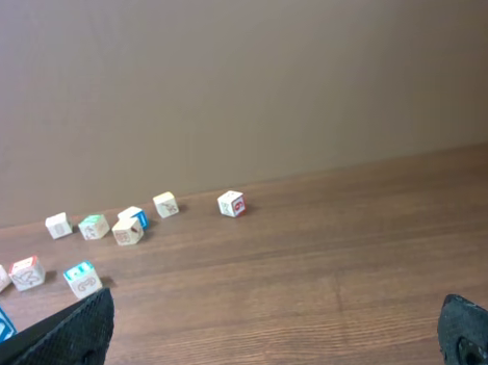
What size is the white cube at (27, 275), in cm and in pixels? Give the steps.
Actual size ≈ 4.0 cm
Endpoints: (21, 260), (32, 287)
Apparent size = sqrt((32 - 21)^2 + (287 - 260)^2) = 29 px
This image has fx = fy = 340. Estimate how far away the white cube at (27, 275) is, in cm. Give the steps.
Depth = focal length * actual size / apparent size = 340 * 4.0 / 29 = 46.9 cm
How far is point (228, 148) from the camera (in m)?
0.612
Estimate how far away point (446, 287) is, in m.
0.333
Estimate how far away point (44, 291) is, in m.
0.440
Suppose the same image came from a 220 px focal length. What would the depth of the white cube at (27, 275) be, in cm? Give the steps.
Depth = focal length * actual size / apparent size = 220 * 4.0 / 29 = 30.3 cm
